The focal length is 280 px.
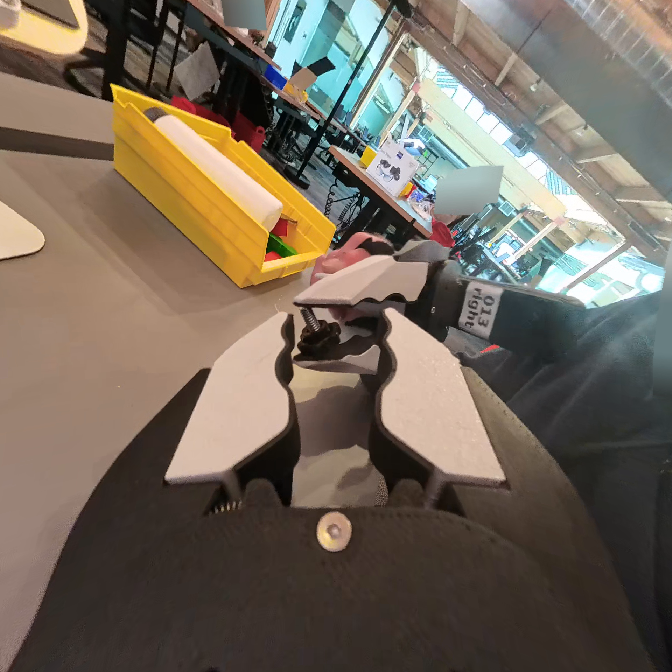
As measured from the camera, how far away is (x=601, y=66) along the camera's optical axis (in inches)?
108.02

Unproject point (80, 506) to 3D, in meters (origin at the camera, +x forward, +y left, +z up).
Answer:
(0.174, 0.158, -0.106)

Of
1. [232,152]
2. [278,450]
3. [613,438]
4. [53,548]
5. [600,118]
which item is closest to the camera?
[278,450]

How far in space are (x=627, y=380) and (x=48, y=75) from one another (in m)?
3.10

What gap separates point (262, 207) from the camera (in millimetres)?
405

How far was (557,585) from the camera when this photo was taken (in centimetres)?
4.6

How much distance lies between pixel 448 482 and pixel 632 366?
28.5 cm

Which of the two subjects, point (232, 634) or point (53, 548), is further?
point (53, 548)

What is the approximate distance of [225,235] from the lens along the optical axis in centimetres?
37.3

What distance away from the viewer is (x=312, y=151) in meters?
3.52

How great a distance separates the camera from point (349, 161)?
1.55 m

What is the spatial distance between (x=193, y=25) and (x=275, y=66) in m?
0.88

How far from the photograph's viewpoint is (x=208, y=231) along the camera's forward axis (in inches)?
15.14

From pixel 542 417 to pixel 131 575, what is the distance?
0.32m

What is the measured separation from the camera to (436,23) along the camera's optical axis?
16.346ft

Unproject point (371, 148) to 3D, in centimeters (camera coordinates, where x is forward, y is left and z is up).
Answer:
(195.3, -24.8, 129.6)

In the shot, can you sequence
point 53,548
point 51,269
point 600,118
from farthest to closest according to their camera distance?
1. point 600,118
2. point 51,269
3. point 53,548

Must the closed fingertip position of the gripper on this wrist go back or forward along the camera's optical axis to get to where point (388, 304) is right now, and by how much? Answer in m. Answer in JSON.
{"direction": "forward", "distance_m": 0.065}

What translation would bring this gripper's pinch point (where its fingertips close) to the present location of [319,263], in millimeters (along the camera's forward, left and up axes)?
(103, 15, 53)

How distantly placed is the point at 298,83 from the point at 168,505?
13.159ft

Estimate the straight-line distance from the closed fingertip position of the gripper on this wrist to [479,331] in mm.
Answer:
134

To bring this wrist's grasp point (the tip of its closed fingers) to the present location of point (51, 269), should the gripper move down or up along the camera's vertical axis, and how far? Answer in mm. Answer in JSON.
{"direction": "up", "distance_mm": 51}

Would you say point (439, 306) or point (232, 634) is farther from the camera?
point (439, 306)

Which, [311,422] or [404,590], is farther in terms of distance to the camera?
[311,422]

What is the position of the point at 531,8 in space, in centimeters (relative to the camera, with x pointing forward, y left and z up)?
(279.4, -193.7, 324.4)

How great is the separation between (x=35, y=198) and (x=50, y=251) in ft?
0.28

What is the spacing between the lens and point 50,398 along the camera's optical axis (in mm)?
200
